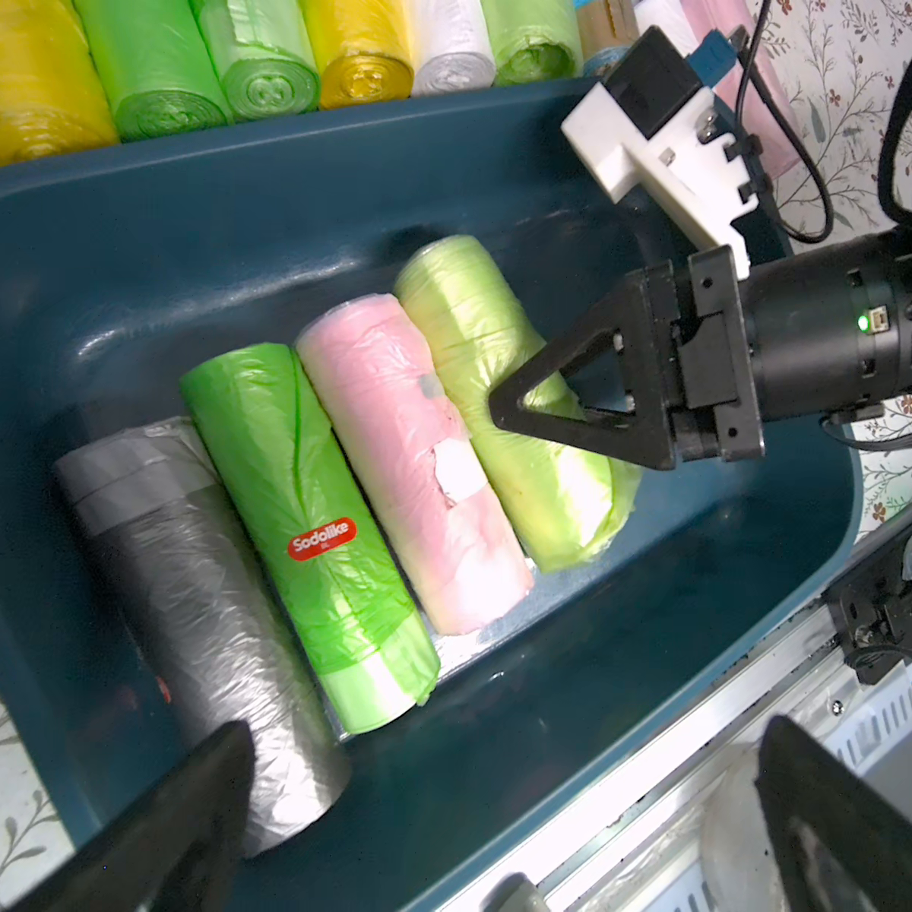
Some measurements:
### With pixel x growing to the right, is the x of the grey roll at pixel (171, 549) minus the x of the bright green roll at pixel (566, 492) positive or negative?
negative

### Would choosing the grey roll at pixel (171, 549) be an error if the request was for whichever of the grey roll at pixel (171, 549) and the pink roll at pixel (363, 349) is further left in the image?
no

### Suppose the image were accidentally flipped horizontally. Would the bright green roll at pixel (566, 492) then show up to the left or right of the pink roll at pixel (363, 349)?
left

